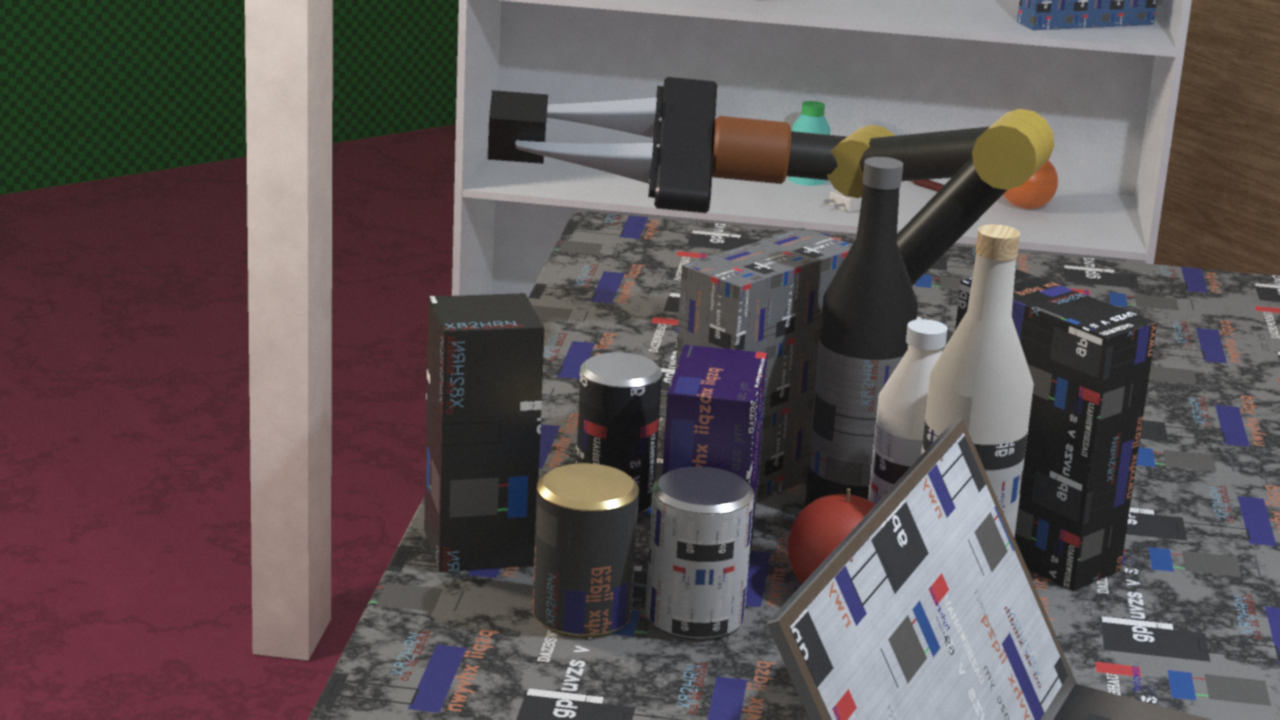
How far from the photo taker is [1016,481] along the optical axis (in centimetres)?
171.2

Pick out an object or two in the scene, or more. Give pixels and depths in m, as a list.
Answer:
- can [699,552]: 1.666 m
- box [482,430]: 1.738 m

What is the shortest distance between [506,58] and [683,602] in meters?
1.54

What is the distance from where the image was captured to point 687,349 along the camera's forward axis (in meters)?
1.79

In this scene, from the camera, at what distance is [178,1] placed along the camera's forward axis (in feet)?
17.43

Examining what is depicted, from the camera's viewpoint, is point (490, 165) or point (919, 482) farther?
point (490, 165)

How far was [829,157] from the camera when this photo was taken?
2066 millimetres

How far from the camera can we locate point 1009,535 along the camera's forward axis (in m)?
1.62

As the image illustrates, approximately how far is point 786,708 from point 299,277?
164.9 cm

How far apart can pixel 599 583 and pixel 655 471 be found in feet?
0.76

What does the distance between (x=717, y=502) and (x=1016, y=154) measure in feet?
1.38

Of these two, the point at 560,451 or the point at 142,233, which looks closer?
the point at 560,451

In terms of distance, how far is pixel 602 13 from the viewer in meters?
3.05

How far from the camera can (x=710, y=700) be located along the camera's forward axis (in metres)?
1.62

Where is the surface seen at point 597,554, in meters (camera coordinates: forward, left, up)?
(1.664, 0.031, -0.140)

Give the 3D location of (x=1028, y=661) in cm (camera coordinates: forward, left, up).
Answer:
(159.0, -26.7, -20.7)

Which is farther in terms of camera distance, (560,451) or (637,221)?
(637,221)

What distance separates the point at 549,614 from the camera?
1.69m
